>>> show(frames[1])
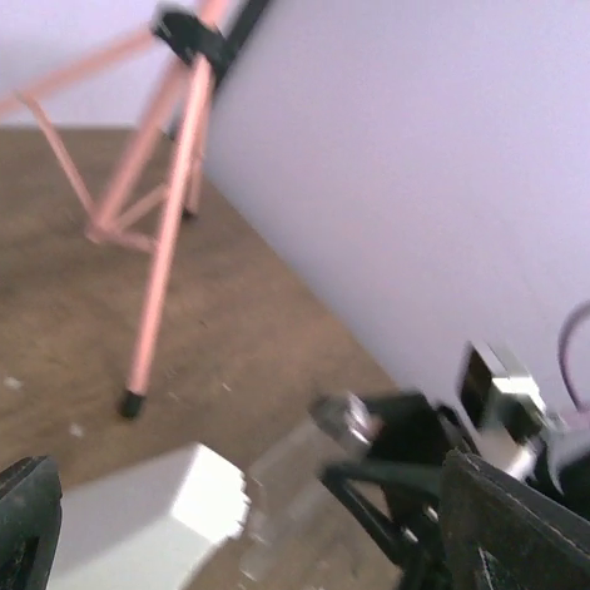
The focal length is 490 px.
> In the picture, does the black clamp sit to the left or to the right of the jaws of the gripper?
left
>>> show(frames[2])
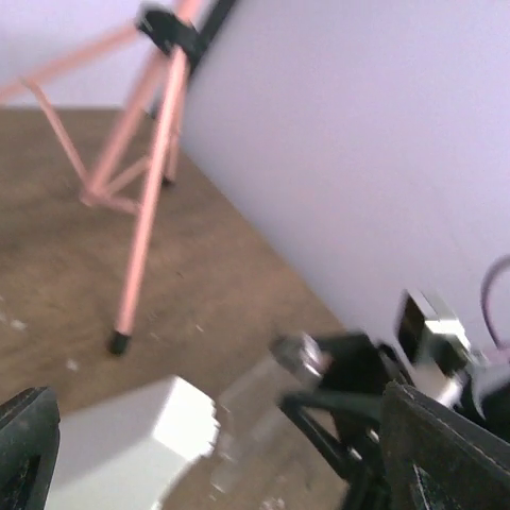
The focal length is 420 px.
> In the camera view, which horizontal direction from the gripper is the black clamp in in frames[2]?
left
